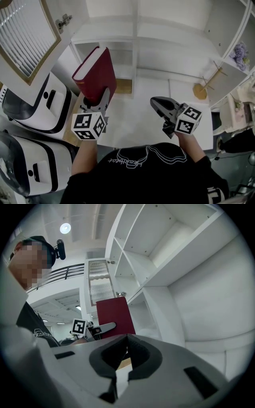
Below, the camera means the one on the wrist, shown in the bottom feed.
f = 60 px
**Question:** How much is the distance from the book at column 115, row 314 to the spot at pixel column 164, row 332? Round it. Write numbers in words.
**Answer:** twenty-four centimetres

**Question:** Can you tell how far the spot at pixel column 145, row 326 is from the camera? Round it. Write numbers in words.
**Answer:** fifty-one centimetres

**Question:** depth from camera for the book at column 115, row 314
Round it. Write numbers in words.
**Answer:** twenty-eight centimetres

